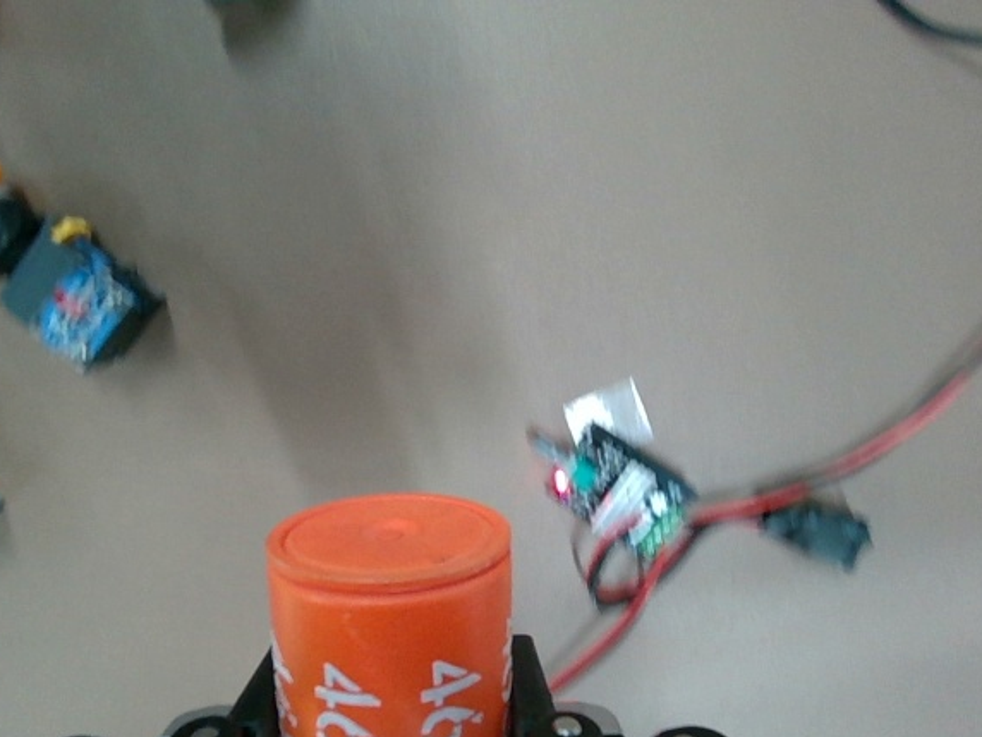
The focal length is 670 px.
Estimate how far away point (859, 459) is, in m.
0.27
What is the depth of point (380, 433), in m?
0.27
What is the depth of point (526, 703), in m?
0.13
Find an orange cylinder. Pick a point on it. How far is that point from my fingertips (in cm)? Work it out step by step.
Where the fingertips would meet: at (405, 671), depth ≈ 16.4 cm
Orange cylinder: at (390, 584), depth ≈ 10.5 cm
Ahead = object depth − fingertip depth = 10.5 − 16.4 = -5.9 cm
Right of the fingertips ≈ 0.1 cm
Down from the fingertips ≈ -3.6 cm
Total distance = √(ahead² + right² + down²) = √((-5.9)² + 0.1² + (-3.6)²) = 6.9 cm
